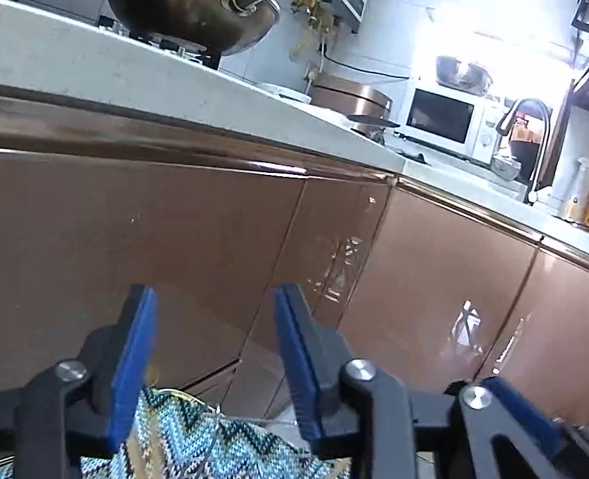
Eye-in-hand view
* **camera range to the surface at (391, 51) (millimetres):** 1525
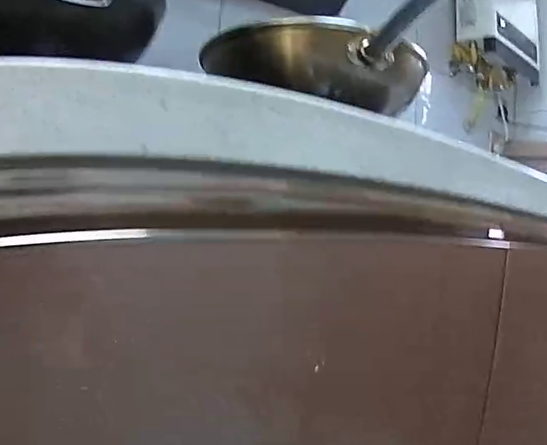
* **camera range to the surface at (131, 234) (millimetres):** 232
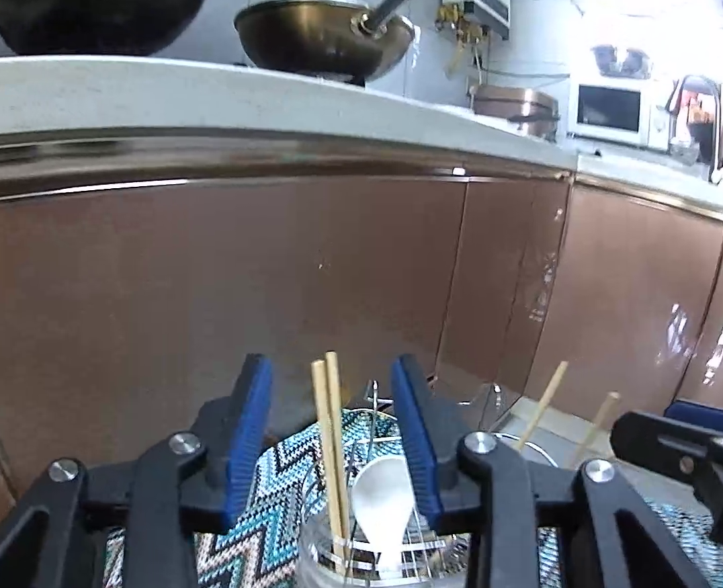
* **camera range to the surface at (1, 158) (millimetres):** 156
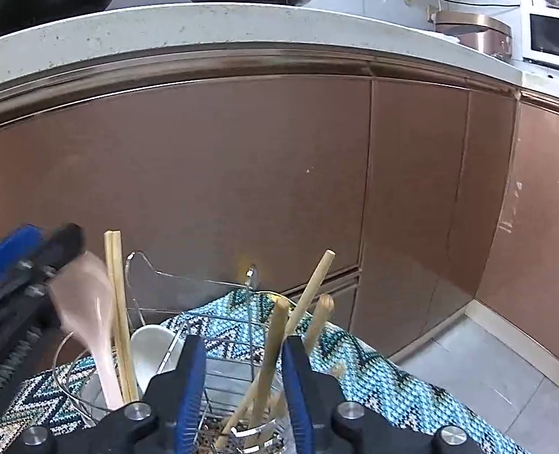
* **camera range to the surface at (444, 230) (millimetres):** 682
